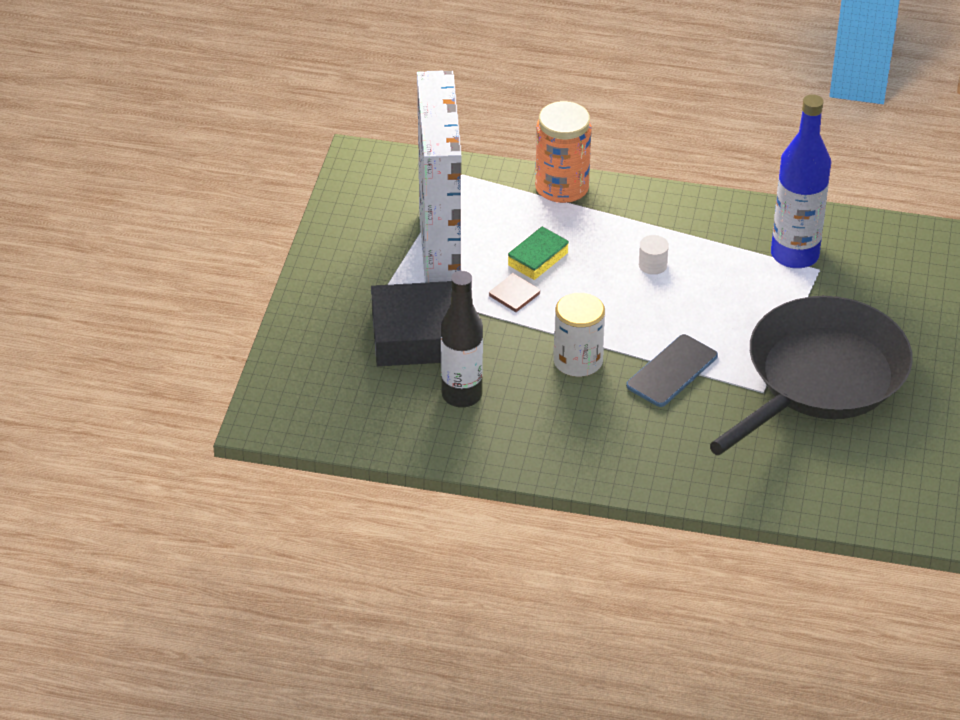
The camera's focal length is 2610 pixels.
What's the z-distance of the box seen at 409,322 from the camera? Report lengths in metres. 3.87 m
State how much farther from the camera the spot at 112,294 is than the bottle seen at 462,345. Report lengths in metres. 1.49 m
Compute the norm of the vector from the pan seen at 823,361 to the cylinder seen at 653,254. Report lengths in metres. 0.32 m
